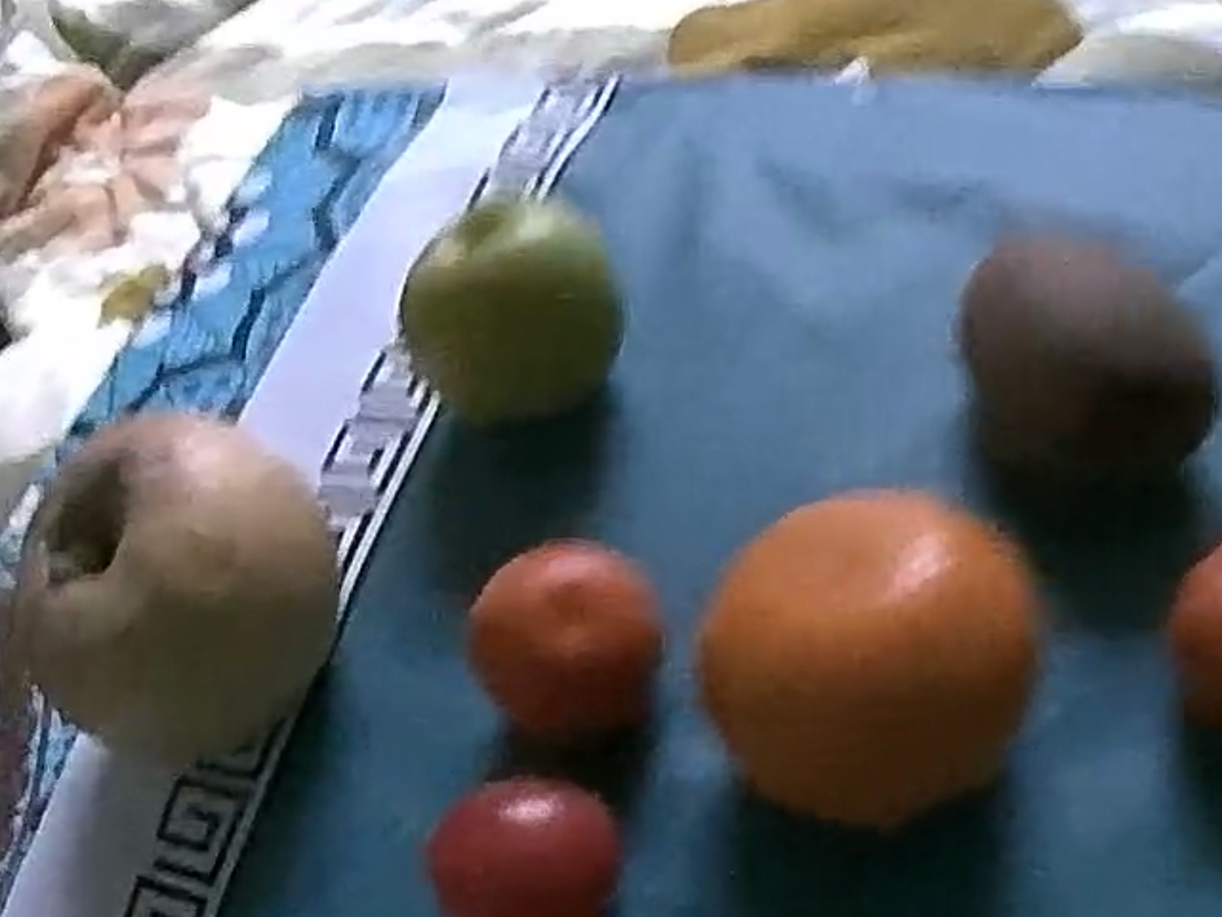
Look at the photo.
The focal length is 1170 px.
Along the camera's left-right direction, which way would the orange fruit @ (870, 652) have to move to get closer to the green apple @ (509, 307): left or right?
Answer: Left
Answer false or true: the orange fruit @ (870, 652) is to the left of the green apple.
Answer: False
